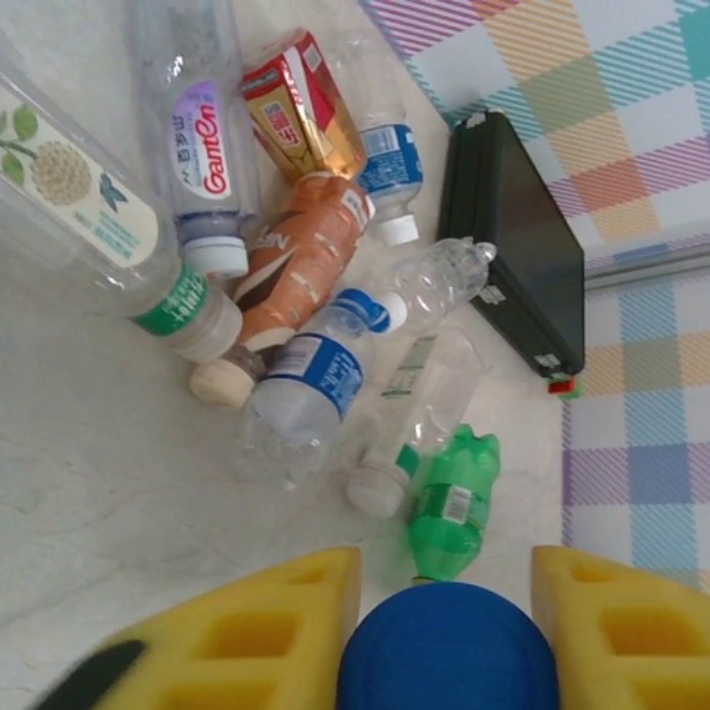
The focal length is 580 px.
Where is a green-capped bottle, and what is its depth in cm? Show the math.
Position in the image: (450, 518)
Edge pixels: (419, 497), (488, 513)
Size in the image = sqrt((488 - 419)^2 + (513 - 497)^2) = 71 px
Real size: about 5.9 cm
Distance = focal length * real size / size in the image = 580 * 5.9 / 71 = 48.2 cm
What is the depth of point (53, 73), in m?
0.284
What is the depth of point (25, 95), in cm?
21.1
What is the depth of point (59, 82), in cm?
28.6
